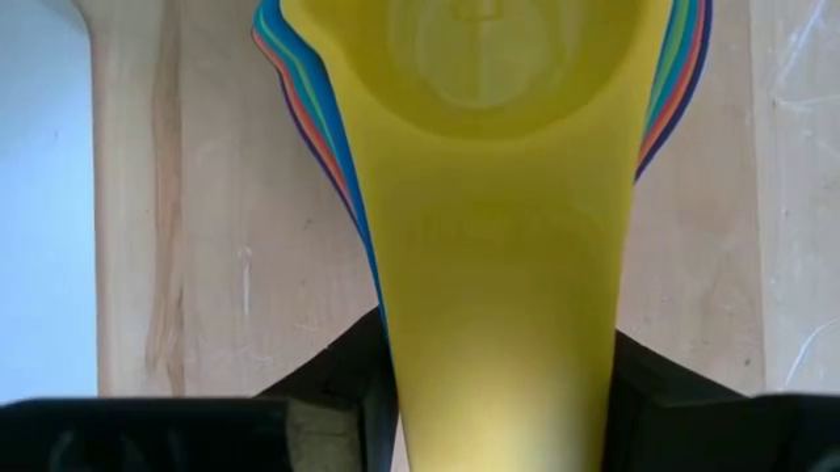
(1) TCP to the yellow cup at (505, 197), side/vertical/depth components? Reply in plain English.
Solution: 0.1 inches to the right, 1.5 inches up and 1.4 inches back to reach the yellow cup at (505, 197).
